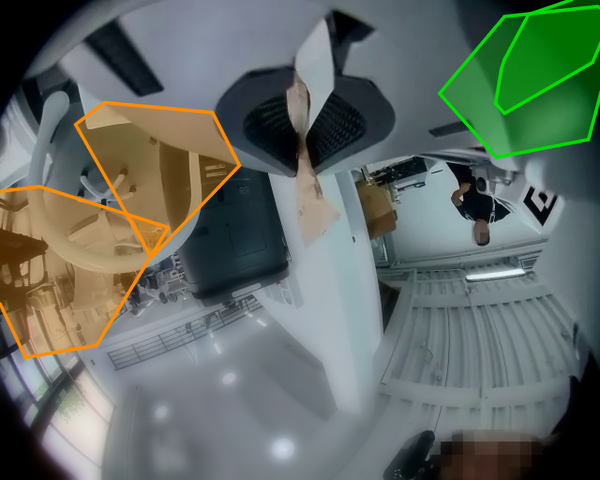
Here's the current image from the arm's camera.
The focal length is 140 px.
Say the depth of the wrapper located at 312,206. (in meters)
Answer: 0.10 m
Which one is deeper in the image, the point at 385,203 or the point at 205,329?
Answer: the point at 205,329
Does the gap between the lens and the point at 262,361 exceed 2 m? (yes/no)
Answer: yes
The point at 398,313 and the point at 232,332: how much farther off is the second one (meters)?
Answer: 3.04 m
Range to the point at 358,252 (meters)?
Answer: 1.37 m
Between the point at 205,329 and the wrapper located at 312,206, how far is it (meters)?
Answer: 6.32 m
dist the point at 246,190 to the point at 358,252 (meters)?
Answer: 1.18 m
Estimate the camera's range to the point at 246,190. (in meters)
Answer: 0.64 m
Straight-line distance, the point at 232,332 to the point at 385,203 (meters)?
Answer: 6.40 m
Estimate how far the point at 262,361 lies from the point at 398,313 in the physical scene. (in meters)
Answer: 4.84 m
